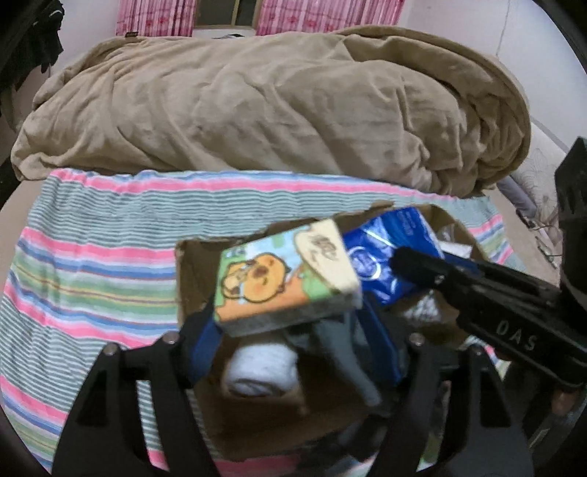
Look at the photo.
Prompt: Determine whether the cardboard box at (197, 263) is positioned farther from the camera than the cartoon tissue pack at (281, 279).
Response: Yes

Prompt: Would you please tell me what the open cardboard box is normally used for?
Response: It is normally used for storing or carrying things.

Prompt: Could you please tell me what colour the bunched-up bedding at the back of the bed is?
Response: Tan or beige

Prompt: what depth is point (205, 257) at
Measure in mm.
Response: 137 millimetres

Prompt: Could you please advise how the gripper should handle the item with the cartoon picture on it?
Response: Please hold it with a gentle, steady grip so that it isn't squashed or dropped.

